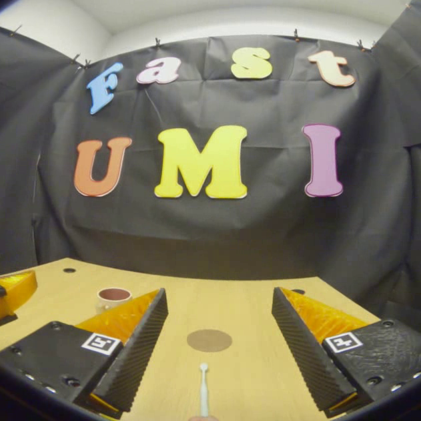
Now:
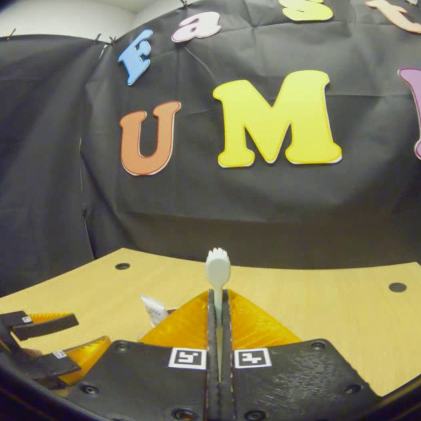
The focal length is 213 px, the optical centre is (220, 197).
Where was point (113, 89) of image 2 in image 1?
[76, 113]
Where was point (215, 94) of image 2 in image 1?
[159, 137]
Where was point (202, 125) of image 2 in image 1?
[146, 160]
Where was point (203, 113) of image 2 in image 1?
[148, 151]
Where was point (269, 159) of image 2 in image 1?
[193, 193]
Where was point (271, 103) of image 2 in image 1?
[200, 150]
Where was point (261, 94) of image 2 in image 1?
[194, 142]
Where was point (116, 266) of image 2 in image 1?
[63, 270]
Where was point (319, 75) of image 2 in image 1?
[240, 130]
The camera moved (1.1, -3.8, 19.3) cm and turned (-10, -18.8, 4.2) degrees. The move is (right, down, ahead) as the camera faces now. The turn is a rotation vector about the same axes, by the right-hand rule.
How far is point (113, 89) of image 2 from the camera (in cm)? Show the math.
In image 1: (76, 113)
Lens distortion: too large to triangulate
Depth by eye: about 87.9 cm
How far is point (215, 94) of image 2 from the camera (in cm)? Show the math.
In image 1: (159, 137)
Lens distortion: too large to triangulate
Depth by eye: about 63.9 cm
